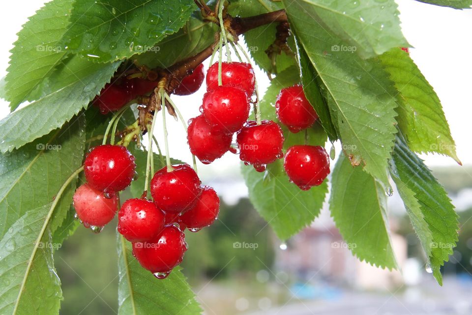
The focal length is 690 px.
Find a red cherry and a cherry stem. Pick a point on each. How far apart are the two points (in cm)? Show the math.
Red cherry: at (162, 250), depth ≈ 27.6 cm
Cherry stem: at (150, 152), depth ≈ 27.3 cm
Difference across the image ≈ 4.0 cm
Depth difference = 27.6 - 27.3 = 0.3 cm
Total distance = sqrt(difference across the image^2 + depth difference^2) = sqrt(4.0^2 + 0.3^2) = 4.0 cm
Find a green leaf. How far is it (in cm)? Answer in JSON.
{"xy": [426, 205], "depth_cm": 29.5}
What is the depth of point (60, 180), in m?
0.302
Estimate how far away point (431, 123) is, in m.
0.292
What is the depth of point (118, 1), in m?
0.262
